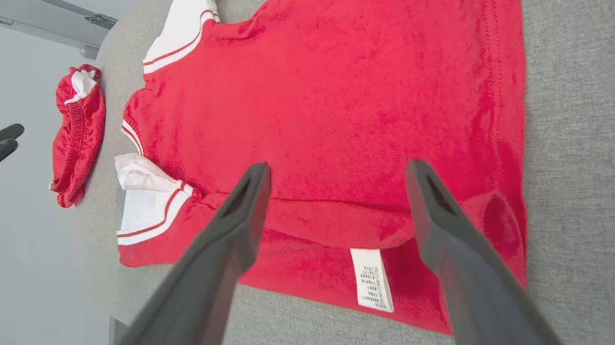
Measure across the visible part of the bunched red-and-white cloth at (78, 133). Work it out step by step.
Actual size: about 24.6 cm
Edges: (75, 205), (82, 65)
Size in the image = sqrt((82 - 75)^2 + (205 - 65)^2) = 140 px
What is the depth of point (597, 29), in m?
0.158
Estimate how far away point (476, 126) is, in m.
0.180
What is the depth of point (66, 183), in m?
0.575
